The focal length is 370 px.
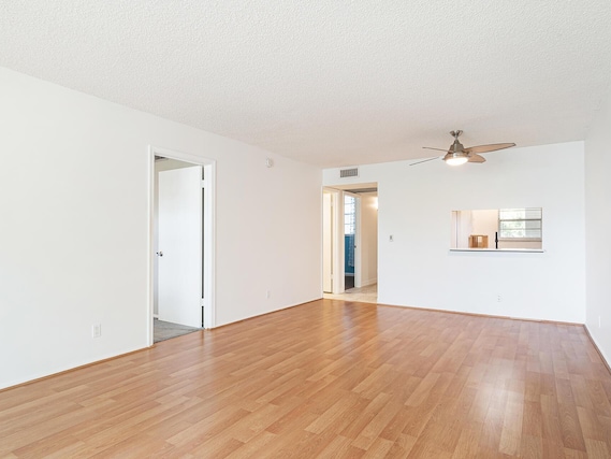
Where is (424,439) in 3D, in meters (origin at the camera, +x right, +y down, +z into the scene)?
(0.71, 1.26, 2.25)

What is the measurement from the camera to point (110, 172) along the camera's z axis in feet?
12.1

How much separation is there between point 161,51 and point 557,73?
10.2 ft

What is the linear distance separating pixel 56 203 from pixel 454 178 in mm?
5423

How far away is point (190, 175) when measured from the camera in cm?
498

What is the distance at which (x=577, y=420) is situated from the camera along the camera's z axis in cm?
249

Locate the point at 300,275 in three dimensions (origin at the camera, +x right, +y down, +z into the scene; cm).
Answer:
(-10, 82, 668)

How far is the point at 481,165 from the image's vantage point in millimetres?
5846

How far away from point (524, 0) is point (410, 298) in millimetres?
5007

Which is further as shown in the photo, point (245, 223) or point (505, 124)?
point (245, 223)

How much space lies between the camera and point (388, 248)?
6.66 metres

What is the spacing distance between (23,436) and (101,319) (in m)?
1.42

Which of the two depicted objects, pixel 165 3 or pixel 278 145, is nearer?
pixel 165 3

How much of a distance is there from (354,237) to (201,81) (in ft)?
19.8

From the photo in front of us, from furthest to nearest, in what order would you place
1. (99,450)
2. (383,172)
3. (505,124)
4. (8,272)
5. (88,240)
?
(383,172) → (505,124) → (88,240) → (8,272) → (99,450)

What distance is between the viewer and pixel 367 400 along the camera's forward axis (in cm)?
278

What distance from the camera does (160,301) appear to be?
17.6 ft

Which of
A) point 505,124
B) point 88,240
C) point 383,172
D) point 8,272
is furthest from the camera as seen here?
point 383,172

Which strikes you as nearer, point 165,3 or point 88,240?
point 165,3

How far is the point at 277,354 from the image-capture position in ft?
12.7

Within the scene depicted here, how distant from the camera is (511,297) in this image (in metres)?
5.66

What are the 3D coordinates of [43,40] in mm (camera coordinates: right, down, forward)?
(-1791, -1291, 2526)

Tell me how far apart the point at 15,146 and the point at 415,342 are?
14.2ft
